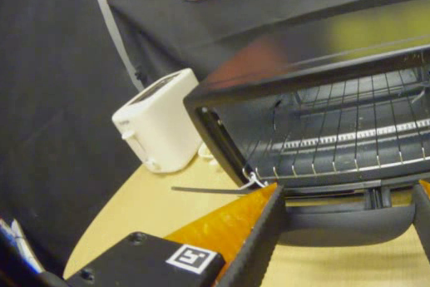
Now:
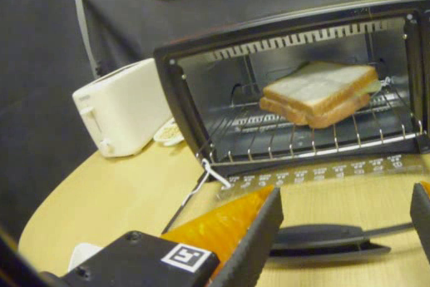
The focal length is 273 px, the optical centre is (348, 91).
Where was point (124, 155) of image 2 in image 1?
[171, 171]
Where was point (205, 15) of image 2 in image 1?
[241, 14]
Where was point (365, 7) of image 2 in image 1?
[417, 52]
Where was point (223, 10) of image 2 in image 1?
[259, 8]
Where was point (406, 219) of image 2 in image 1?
out of view
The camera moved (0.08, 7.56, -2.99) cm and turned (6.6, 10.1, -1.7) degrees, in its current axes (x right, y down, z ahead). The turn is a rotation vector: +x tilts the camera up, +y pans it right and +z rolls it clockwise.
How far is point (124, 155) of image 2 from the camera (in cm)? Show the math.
In image 1: (171, 171)
Lens distortion: too large to triangulate
Depth by eye ~ 37.4 cm
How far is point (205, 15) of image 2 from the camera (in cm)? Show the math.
In image 1: (241, 14)
Lens distortion: too large to triangulate
Depth by eye ~ 70.0 cm
